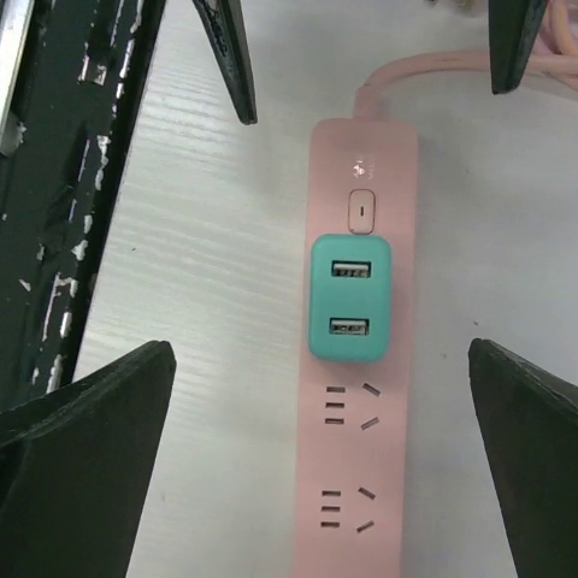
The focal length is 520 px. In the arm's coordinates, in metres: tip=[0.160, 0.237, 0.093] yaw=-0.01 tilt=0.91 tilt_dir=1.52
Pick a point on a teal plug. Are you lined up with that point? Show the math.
Teal plug: at (349, 264)
Where the gripper would land if it went straight down: (316, 345)
Gap right in the image: about 0.011 m
Gap up in the image: about 0.026 m
Image right, in the arm's axes = (cos(yaw), sin(yaw)) = (cos(-0.01), sin(-0.01)) = (1.000, -0.010)
Image up, in the arm's axes = (-sin(yaw), cos(yaw)) = (0.010, 1.000)
Move = gap right * image right + gap up * image up = 0.011 * (1.000, -0.010) + 0.026 * (0.010, 1.000) = (0.011, 0.026) m
Goal = tip + move = (0.160, 0.237) + (0.011, 0.026) = (0.171, 0.263) m
Length of the move = sqrt(0.011^2 + 0.026^2) = 0.028 m
Lined up (within 0.02 m)? 0.028 >= 0.02, so no
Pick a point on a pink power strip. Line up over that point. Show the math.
Pink power strip: at (363, 151)
Where the gripper would land if it went straight down: (316, 345)
Gap right in the image: about 0.020 m
Gap up in the image: about 0.074 m
Image right, in the arm's axes = (cos(yaw), sin(yaw)) = (cos(-0.01), sin(-0.01)) = (1.000, -0.010)
Image up, in the arm's axes = (-sin(yaw), cos(yaw)) = (0.010, 1.000)
Move = gap right * image right + gap up * image up = 0.020 * (1.000, -0.010) + 0.074 * (0.010, 1.000) = (0.021, 0.074) m
Goal = tip + move = (0.160, 0.237) + (0.021, 0.074) = (0.181, 0.311) m
Length of the move = sqrt(0.021^2 + 0.074^2) = 0.077 m
Lined up before the move (within 0.02 m)? 0.077 >= 0.02, so no
